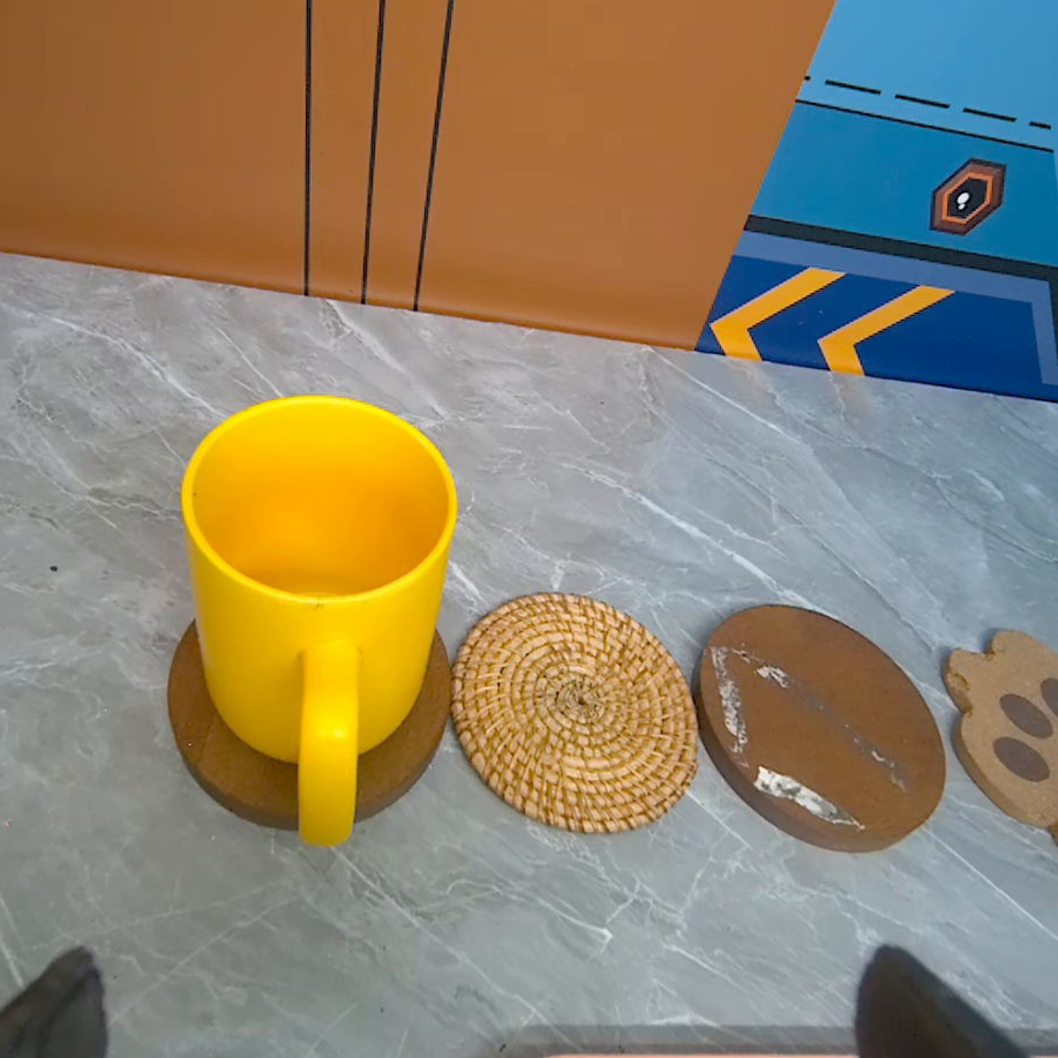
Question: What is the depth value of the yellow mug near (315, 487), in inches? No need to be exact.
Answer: 11

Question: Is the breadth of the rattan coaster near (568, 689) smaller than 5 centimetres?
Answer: Nope

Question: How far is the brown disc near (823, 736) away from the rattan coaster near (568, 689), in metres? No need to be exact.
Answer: 0.11

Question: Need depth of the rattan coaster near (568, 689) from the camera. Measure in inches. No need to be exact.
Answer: 13

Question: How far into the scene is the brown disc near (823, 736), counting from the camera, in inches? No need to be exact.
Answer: 13

